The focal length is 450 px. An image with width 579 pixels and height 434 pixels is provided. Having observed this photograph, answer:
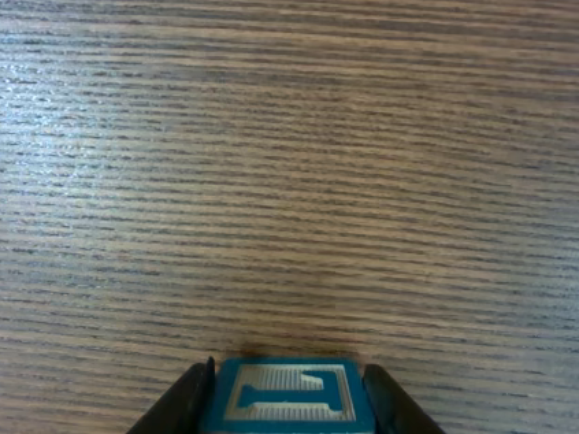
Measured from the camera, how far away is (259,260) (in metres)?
0.101

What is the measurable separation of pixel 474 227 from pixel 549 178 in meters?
0.020

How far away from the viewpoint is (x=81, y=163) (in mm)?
101

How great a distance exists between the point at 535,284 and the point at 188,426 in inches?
3.16

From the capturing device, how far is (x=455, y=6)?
9.7 centimetres

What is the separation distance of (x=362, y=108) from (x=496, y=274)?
4.8 centimetres

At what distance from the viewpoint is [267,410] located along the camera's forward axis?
0.078 meters

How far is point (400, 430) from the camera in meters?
0.065

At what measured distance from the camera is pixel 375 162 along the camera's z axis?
3.91 inches

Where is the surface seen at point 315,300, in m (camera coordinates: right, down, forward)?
(0.006, 0.019, 0.101)

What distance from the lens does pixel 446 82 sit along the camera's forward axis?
98mm

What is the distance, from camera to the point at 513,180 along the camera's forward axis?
99 millimetres

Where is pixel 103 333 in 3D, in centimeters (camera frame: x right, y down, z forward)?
(-4.4, 2.7, 10.3)

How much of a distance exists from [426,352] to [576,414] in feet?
0.125
